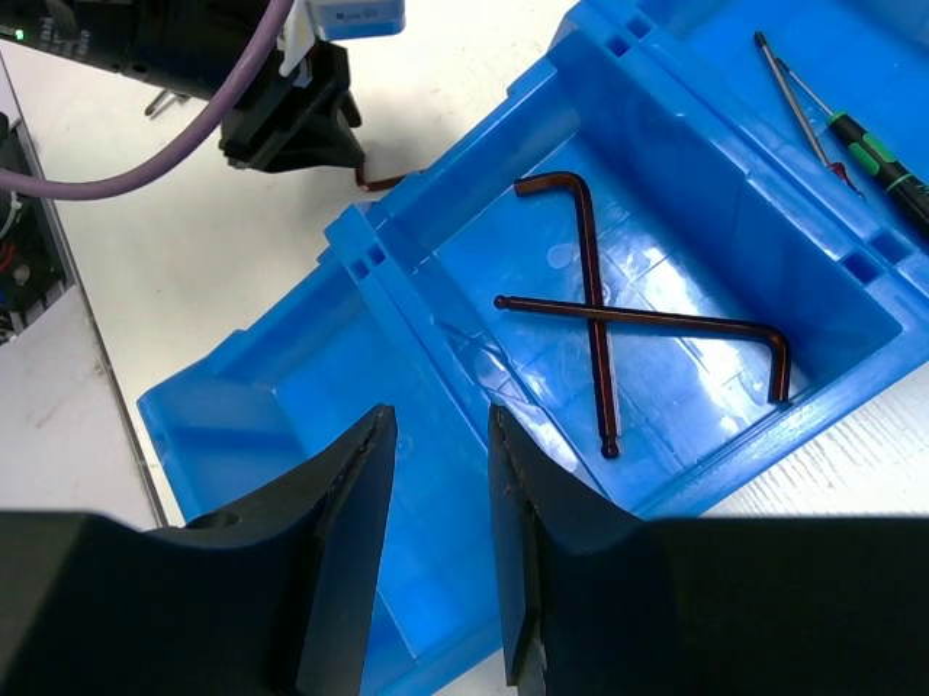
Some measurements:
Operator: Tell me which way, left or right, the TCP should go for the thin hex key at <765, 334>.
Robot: Right.
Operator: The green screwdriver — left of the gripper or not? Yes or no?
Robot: No.
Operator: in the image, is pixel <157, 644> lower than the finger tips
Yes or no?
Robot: Yes.
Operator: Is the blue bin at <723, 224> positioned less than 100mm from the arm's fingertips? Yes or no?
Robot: No.
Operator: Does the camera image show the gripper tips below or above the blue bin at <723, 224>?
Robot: Below.
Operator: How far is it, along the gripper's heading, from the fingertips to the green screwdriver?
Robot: 169mm.
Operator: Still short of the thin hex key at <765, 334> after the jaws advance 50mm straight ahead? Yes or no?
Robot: Yes.
